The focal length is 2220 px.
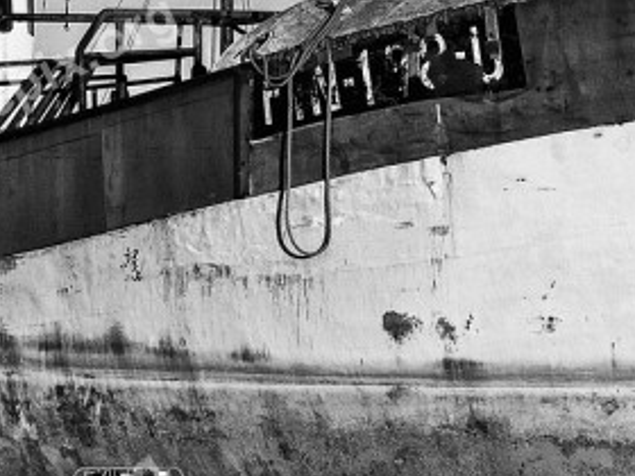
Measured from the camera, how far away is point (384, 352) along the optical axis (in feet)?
50.9

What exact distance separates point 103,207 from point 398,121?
263cm

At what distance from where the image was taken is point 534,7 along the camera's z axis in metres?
15.2

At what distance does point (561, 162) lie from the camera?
1503 centimetres

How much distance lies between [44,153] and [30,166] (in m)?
0.18

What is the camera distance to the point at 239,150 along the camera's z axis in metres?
16.2

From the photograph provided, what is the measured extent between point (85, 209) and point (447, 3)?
3.20m

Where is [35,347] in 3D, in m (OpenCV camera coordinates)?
(-2.22, 0.87, 17.44)

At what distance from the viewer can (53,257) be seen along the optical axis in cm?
1723

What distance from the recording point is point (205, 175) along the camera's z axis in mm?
16367

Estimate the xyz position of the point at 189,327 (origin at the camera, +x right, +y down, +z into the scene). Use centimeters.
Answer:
(-94, 66, 1634)

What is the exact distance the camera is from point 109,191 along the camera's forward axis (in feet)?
55.3

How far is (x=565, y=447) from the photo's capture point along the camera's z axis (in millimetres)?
15195

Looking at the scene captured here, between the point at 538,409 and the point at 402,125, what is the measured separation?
7.06 feet

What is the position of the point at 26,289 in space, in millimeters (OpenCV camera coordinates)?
(-2294, 407, 17440)

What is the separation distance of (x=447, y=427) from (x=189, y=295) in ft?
7.21

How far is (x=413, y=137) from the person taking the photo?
610 inches

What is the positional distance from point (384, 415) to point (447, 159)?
1.86m
